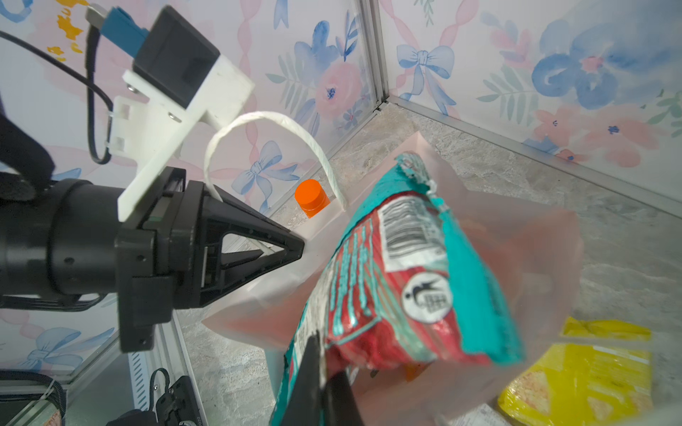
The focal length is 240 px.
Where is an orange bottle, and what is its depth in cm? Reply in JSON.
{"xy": [311, 197], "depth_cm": 41.5}
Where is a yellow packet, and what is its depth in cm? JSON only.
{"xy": [586, 385], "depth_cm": 26.0}
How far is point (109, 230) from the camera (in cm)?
12.1
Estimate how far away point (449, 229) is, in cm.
7.1
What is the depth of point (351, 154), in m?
0.582
